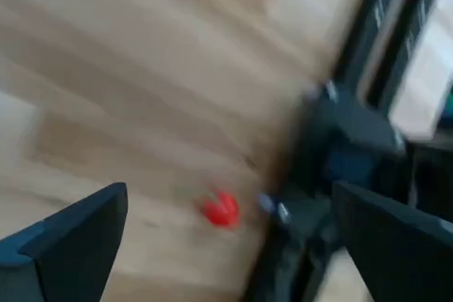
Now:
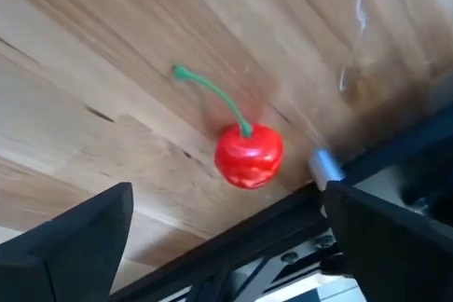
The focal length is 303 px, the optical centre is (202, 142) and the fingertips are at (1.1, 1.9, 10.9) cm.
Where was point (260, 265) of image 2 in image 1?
[272, 285]
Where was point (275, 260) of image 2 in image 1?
[279, 275]
